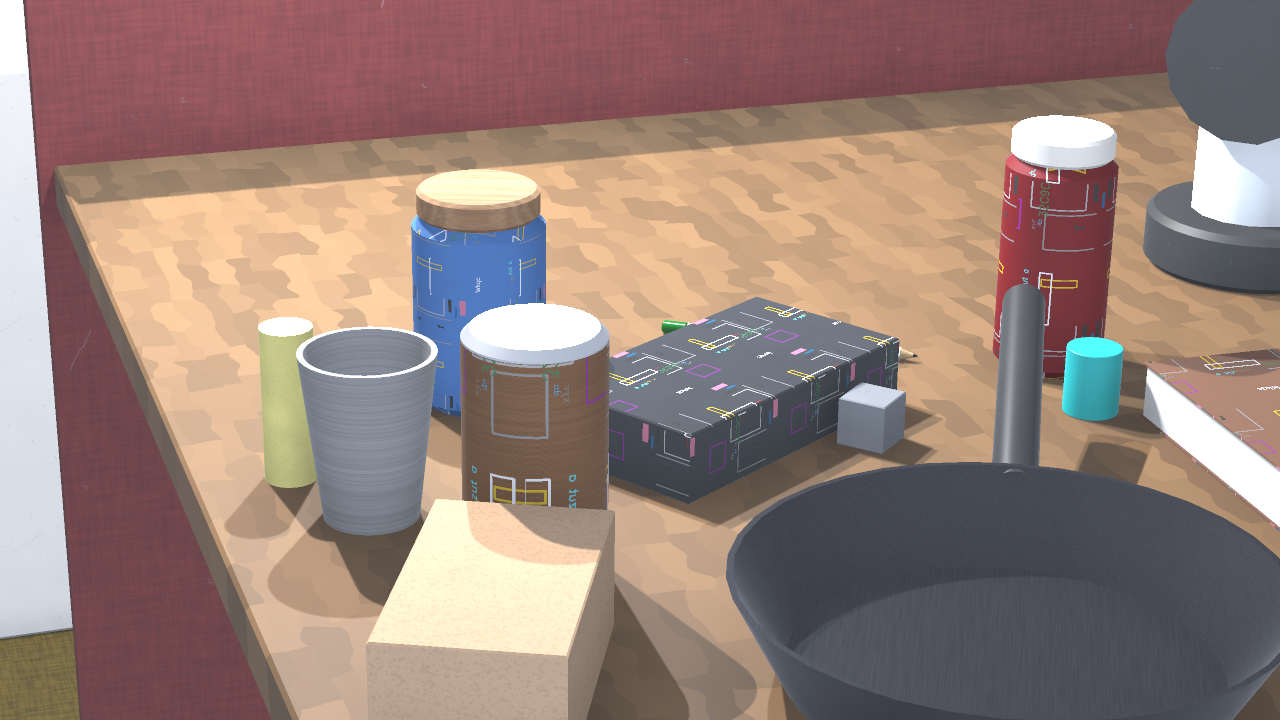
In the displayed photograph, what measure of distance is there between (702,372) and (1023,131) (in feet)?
0.74

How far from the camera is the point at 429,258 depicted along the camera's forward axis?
1293 mm

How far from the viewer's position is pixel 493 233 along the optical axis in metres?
1.28

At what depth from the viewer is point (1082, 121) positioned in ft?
4.50

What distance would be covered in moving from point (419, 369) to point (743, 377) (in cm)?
19.6

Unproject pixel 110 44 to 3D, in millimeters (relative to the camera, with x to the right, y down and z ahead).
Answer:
(-360, -214, 1708)

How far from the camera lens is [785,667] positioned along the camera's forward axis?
1.00 metres

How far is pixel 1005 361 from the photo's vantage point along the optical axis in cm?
124.7

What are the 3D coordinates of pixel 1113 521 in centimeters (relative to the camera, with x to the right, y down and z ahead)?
(21.6, 7.4, 114.4)

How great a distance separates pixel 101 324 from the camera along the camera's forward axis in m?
1.78

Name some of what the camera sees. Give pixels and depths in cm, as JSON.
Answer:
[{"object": "can", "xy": [535, 407], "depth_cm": 108.6}]

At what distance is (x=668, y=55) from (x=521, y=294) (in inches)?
23.01

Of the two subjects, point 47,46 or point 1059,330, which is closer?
point 1059,330

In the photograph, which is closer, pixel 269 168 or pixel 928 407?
pixel 928 407

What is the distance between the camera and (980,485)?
116.2cm

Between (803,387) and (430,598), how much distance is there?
329mm

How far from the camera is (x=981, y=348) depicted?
1.43 m
